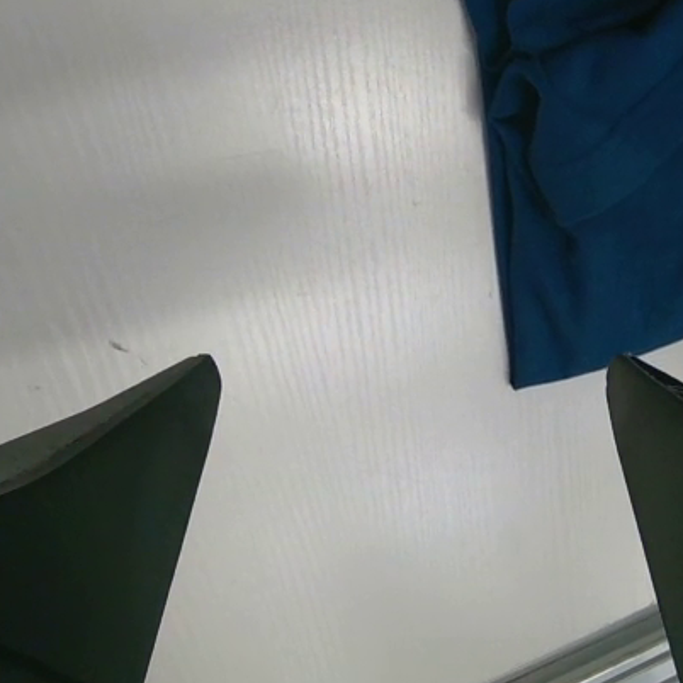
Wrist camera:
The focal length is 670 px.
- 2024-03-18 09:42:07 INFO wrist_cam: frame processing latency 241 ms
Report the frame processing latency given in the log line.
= The frame processing latency is 241 ms.
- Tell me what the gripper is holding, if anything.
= The gripper isn't holding anything.
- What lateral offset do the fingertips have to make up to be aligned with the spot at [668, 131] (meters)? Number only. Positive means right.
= 0.115
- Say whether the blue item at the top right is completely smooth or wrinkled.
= It is wrinkled, with creases and folds near the top.
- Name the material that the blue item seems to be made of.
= Soft fabric
